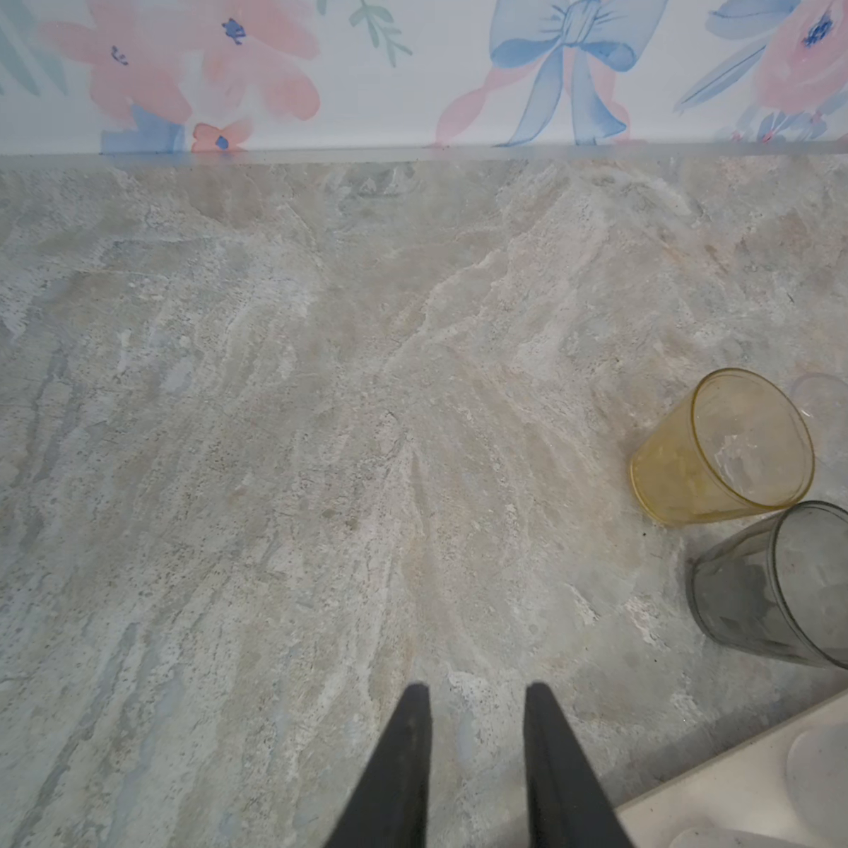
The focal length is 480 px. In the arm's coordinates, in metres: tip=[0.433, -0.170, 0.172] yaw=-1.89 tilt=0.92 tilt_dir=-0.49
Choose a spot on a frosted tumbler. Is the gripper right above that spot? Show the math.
Frosted tumbler: at (684, 478)
Spot straight below the gripper: (407, 688)
Gap right in the picture ≈ 0.135 m
Gap up in the picture ≈ 0.092 m
Picture right, in the arm's axes = (cos(yaw), sin(yaw)) = (cos(-1.89), sin(-1.89)) = (-0.314, -0.949)
Picture up, in the arm's axes = (-sin(yaw), cos(yaw)) = (0.949, -0.314)
Move = gap right × picture right + gap up × picture up = 0.135 × (-0.314, -0.949) + 0.092 × (0.949, -0.314) = (0.045, -0.157) m
Target = tip + move = (0.433, -0.170) + (0.045, -0.157) = (0.478, -0.327) m
Distance to move = √(0.045² + (-0.157)²) = 0.163 m
Lined up (within 0.02 m)? 0.163 ≥ 0.02, so no
